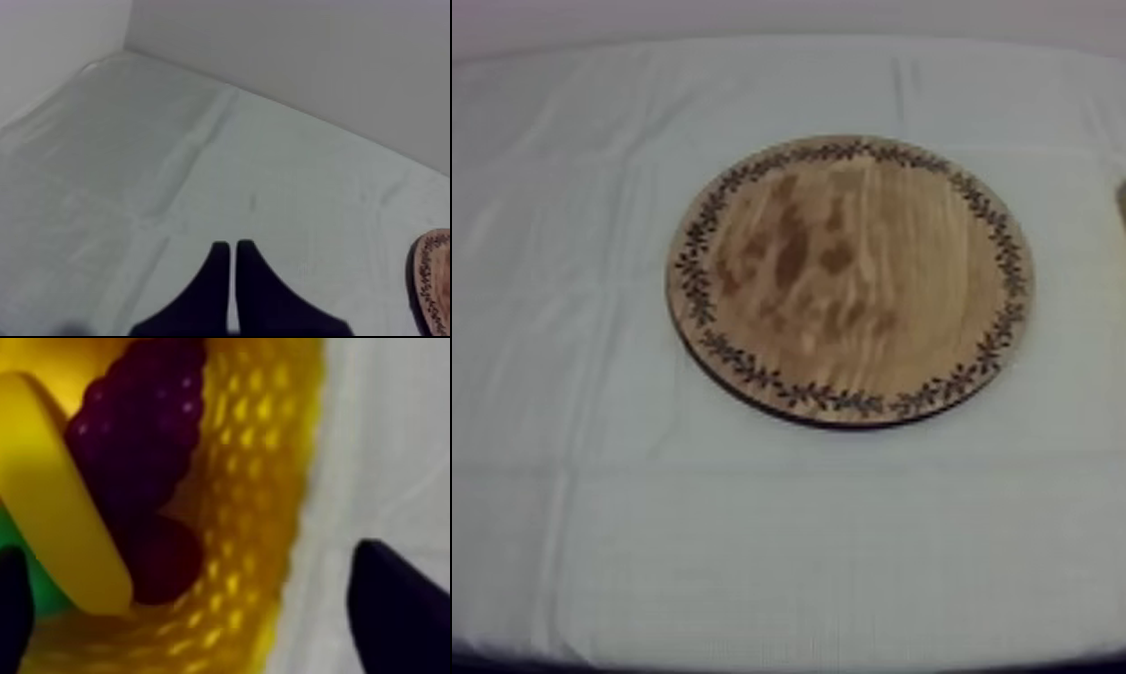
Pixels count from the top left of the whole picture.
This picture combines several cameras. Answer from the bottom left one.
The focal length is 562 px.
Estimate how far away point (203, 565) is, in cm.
28.0
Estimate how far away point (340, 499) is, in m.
0.329
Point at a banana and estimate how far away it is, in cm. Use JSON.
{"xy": [54, 506], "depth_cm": 23.3}
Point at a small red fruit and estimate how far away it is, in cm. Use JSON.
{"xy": [167, 565], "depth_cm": 26.9}
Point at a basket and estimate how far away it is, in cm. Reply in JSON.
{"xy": [289, 356], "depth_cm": 24.1}
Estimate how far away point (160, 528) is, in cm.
27.3
